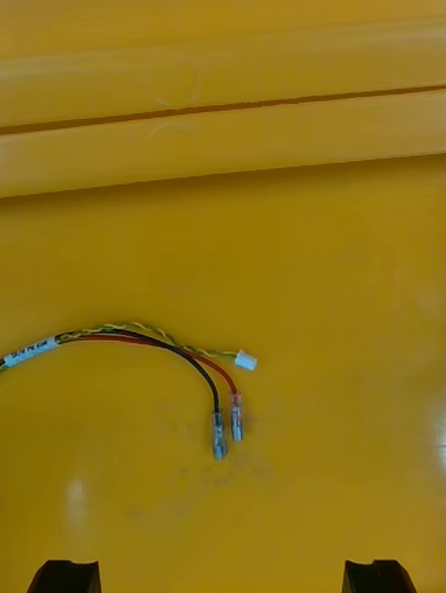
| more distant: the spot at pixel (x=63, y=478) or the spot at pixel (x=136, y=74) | the spot at pixel (x=63, y=478) |
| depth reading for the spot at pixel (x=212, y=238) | 209mm |
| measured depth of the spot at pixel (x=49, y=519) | 255mm |
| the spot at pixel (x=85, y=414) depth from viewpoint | 234mm |
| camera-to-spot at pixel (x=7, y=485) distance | 247mm |
